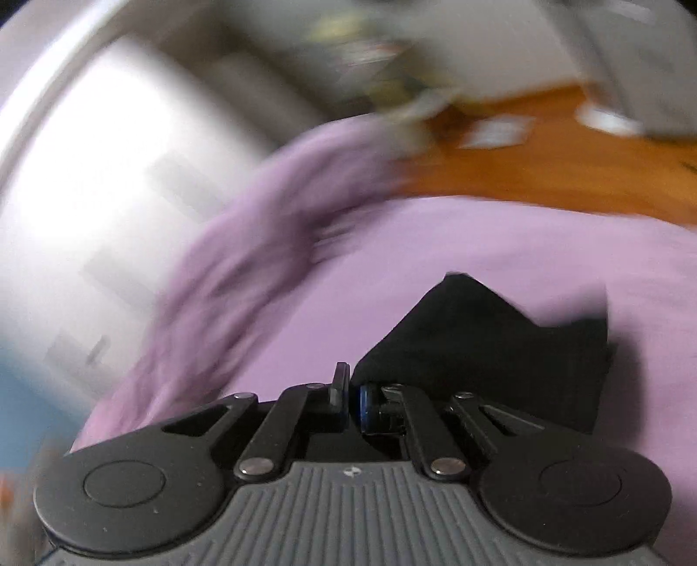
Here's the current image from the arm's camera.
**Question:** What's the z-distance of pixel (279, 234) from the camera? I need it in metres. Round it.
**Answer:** about 0.59 m

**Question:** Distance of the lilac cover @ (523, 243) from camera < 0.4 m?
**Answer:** yes

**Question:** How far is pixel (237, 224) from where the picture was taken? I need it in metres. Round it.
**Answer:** about 0.62 m

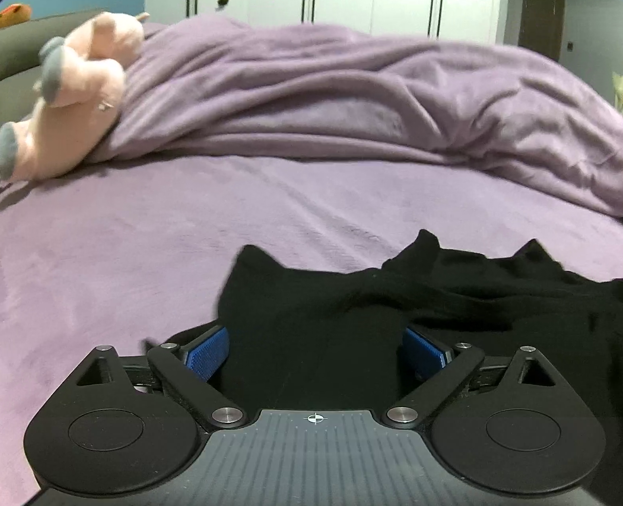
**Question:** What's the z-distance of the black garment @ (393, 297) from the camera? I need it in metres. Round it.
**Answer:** about 0.19 m

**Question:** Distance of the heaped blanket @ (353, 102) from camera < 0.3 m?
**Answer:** no

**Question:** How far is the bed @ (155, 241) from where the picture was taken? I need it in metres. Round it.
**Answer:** about 0.26 m

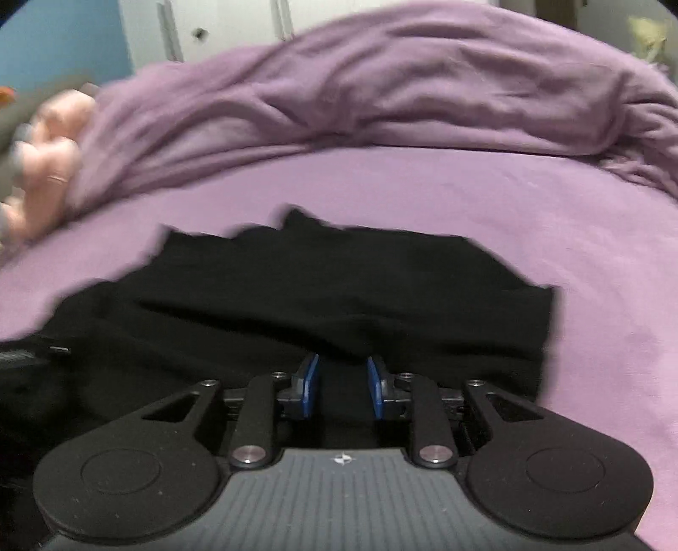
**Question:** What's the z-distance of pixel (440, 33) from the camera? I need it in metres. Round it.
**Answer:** about 0.35 m

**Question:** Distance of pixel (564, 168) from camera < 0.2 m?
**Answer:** no

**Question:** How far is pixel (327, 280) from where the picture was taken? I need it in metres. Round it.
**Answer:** about 0.21 m

